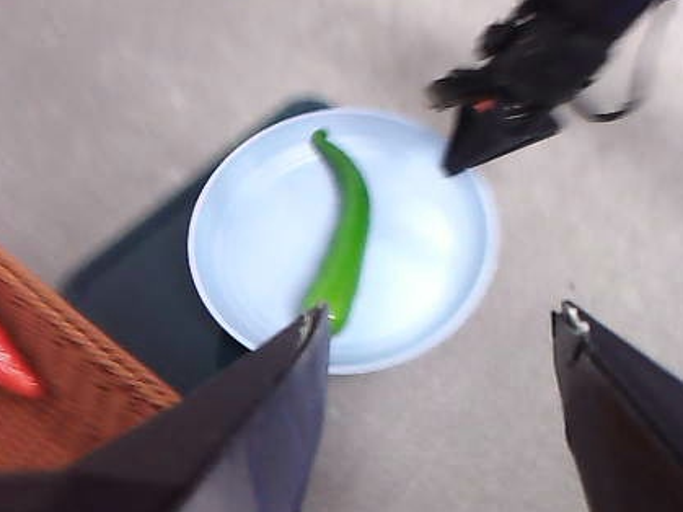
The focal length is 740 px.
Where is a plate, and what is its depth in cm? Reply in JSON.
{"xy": [432, 260], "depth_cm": 57.0}
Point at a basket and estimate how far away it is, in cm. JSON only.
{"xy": [57, 357], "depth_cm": 45.5}
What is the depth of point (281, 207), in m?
0.582
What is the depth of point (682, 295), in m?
0.574
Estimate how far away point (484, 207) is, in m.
0.593
